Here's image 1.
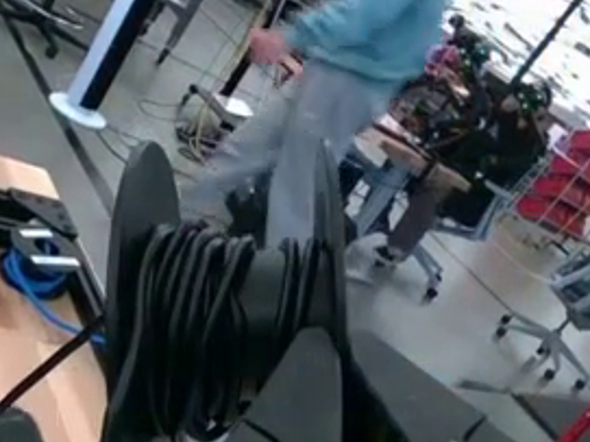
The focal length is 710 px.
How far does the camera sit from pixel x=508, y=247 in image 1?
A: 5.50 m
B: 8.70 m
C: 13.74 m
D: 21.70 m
A

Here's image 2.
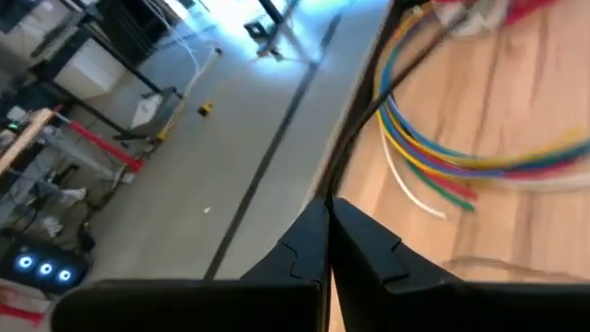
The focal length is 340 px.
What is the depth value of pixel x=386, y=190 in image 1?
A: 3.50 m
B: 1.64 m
A

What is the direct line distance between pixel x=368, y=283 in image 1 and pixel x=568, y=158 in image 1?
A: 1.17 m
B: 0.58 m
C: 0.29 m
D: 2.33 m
D

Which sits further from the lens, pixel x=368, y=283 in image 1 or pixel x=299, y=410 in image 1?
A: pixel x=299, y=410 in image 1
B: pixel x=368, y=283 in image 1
B

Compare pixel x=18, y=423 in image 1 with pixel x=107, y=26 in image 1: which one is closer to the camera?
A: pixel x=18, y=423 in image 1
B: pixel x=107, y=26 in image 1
A

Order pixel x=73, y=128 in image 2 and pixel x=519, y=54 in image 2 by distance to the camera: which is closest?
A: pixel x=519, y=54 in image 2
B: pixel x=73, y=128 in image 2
A

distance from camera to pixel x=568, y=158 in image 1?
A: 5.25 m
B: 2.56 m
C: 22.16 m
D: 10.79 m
A

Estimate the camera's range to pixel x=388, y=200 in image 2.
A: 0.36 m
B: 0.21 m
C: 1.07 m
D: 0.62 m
A

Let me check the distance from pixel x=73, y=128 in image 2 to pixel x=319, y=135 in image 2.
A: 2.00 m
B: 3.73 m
A

